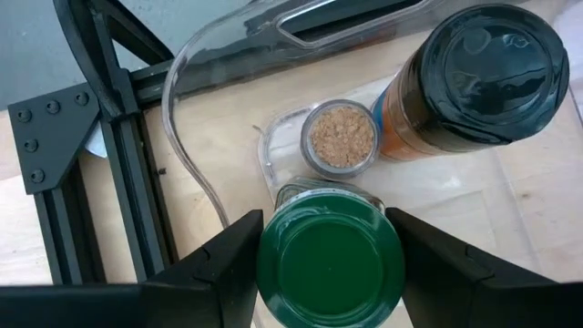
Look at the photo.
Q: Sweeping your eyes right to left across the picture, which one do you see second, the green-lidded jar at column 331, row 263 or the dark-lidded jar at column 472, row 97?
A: The green-lidded jar
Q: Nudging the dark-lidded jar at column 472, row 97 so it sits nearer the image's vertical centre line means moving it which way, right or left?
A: Left
